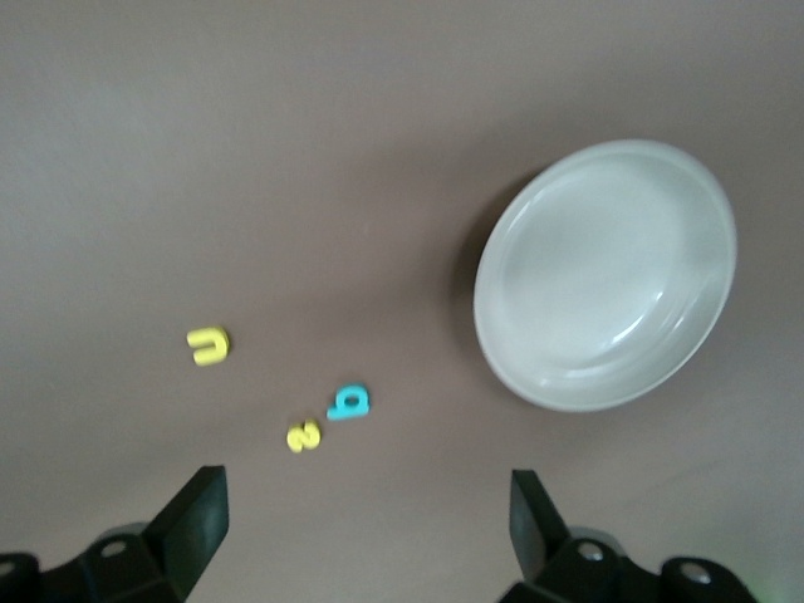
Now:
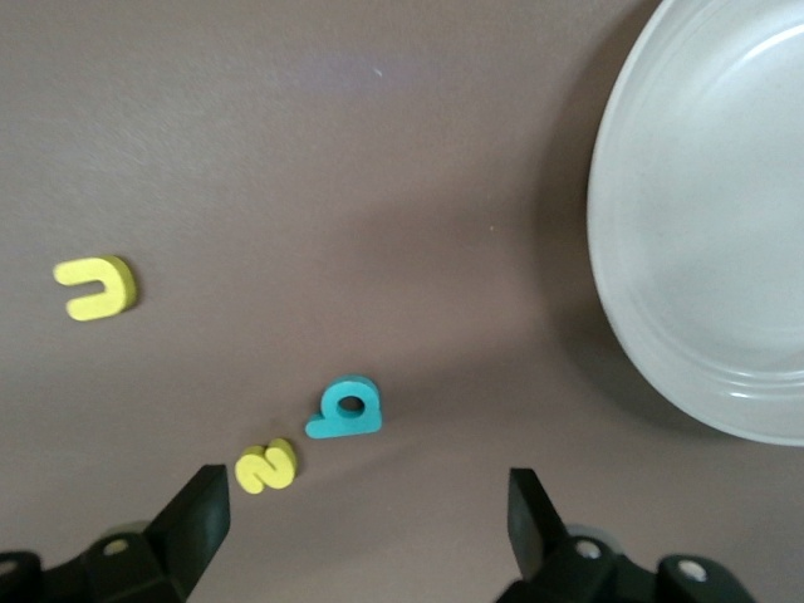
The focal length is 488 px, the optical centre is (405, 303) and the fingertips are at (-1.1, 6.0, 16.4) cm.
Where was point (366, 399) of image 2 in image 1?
[360, 397]
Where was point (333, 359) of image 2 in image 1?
[341, 375]
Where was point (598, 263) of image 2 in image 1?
[477, 325]
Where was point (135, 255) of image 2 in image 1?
[228, 323]
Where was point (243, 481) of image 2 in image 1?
[291, 444]
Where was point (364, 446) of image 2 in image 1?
[359, 423]
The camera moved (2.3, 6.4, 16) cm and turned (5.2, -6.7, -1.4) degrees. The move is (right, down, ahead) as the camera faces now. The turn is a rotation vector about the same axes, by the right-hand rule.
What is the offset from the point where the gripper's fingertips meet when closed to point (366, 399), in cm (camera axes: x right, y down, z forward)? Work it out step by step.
Match in image 1: (360, 397)
Lens distortion: small
Without the rotation = (360, 397) rotated by (-5.2, 6.7, 1.4) degrees = (414, 443)
Disparity in x = 414 − 366 = 48 px
Pixels from centre = 414 − 405 = 9 px
Depth = (focal length × move right − pixels from centre × move ahead) ÷ disparity = (488 × 2.3 − 9 × 16) ÷ 48 = (1122.4 − 144) ÷ 48 = 978.4 ÷ 48 = 20.4 cm
Right of the camera = (x − centre x) × depth ÷ focal length = (366 − 405) × 20.4 ÷ 488 = -1.6 cm
Down from the camera = (y − centre y) × depth ÷ focal length = (399 − 303) × 20.4 ÷ 488 = 4.0 cm
Offset = (right, down, depth) − fingertips = (-1.6, 4.0, 20.4) − (-1.1, 6.0, 16.4) = (-0.5, -2.0, 4.0) cm
If I closed now, would that point be between the fingertips? no
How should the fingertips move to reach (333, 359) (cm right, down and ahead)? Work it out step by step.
Match in image 1: (341, 375)
Lens distortion: small
Without the rotation = (341, 375) rotated by (-5.2, 6.7, 1.4) degrees = (396, 419)
Disparity in x = 396 − 333 = 63 px
Pixels from centre = 396 − 405 = -9 px
Depth = (focal length × move right − pixels from centre × move ahead) ÷ disparity = (488 × 2.3 − (-9) × 16) ÷ 63 = (1122.4 − (-144)) ÷ 63 = 1266.4 ÷ 63 = 20.1 cm
Right of the camera = (x − centre x) × depth ÷ focal length = (333 − 405) × 20.1 ÷ 488 = -3.0 cm
Down from the camera = (y − centre y) × depth ÷ focal length = (359 − 303) × 20.1 ÷ 488 = 2.3 cm
Offset = (right, down, depth) − fingertips = (-3.0, 2.3, 20.1) − (-1.1, 6.0, 16.4) = (-1.9, -3.7, 3.7) cm
If I closed now, would that point be between the fingertips? no
